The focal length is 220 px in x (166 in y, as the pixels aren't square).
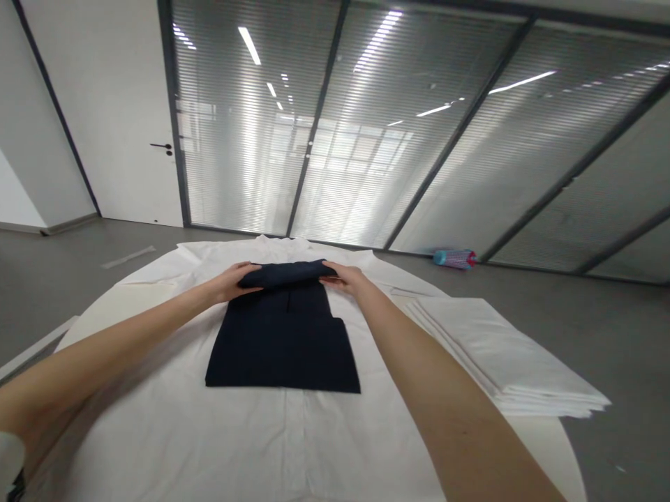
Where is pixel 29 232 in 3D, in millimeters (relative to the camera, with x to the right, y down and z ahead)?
(-2738, -226, 1394)

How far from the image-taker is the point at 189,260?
0.498 meters

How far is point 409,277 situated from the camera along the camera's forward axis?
723 mm

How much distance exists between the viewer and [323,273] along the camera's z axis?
522 mm

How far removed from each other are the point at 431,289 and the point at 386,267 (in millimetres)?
135

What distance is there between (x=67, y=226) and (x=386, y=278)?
9.508 ft

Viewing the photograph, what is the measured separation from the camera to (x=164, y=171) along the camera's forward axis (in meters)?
1.669

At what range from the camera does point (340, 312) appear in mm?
474

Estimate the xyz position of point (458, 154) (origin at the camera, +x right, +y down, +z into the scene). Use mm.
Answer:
(1469, -1588, 3226)

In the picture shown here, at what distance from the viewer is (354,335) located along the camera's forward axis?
422 millimetres

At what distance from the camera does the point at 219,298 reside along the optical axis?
1.144 ft

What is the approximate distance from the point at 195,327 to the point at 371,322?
29.1 centimetres

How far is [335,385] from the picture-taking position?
32.7cm

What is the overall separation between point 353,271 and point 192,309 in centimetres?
31.1

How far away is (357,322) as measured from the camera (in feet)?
1.505

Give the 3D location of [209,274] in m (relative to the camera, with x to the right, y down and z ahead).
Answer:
(-0.298, 0.074, 0.476)
